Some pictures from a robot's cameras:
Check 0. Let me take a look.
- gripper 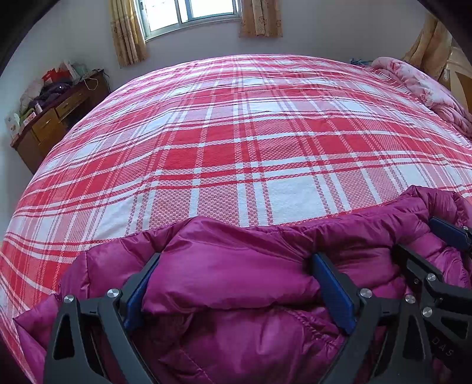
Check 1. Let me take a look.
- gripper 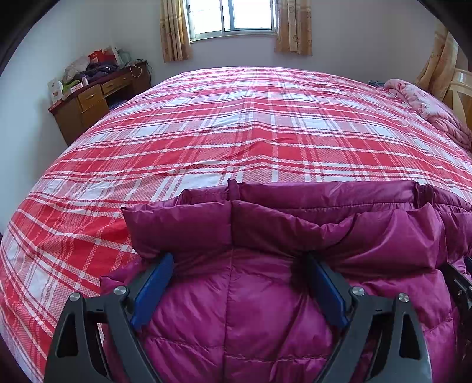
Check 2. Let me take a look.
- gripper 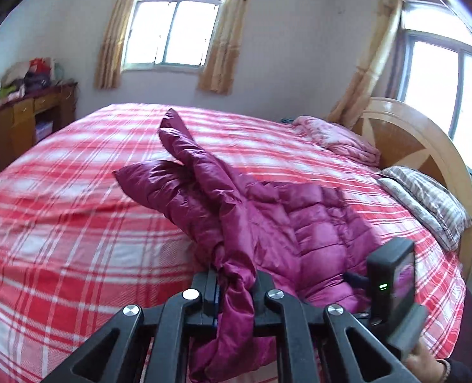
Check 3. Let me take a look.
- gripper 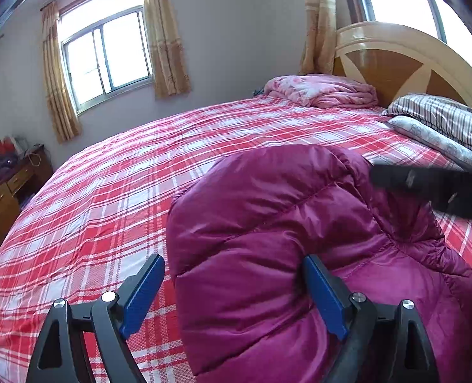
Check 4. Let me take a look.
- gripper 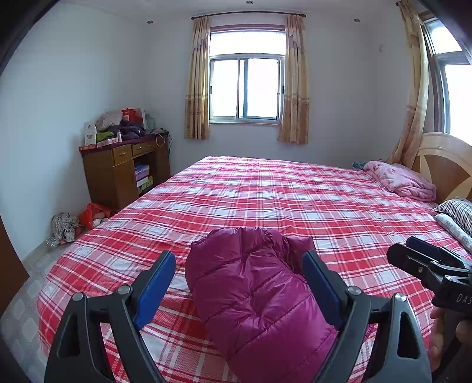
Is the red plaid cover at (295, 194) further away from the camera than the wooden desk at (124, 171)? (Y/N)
N
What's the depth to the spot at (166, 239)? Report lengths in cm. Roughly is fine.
47 centimetres
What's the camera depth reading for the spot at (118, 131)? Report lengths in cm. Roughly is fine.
153 centimetres
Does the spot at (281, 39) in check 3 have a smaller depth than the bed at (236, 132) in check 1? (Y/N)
N
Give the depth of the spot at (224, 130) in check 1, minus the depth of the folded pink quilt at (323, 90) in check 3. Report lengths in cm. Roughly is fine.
-51 centimetres
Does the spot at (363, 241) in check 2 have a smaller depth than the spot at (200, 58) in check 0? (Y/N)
Y
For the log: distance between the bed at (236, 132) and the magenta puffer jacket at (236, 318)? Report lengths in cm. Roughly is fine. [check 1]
25 centimetres
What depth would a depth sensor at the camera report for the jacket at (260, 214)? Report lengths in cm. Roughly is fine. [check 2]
27 centimetres
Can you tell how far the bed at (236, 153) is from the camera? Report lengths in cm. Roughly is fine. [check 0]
18 centimetres
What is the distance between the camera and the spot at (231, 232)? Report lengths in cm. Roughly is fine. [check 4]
32 centimetres
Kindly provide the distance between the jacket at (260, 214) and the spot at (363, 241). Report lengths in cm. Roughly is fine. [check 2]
20 centimetres
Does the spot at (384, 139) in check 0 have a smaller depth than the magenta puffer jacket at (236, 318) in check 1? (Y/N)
N
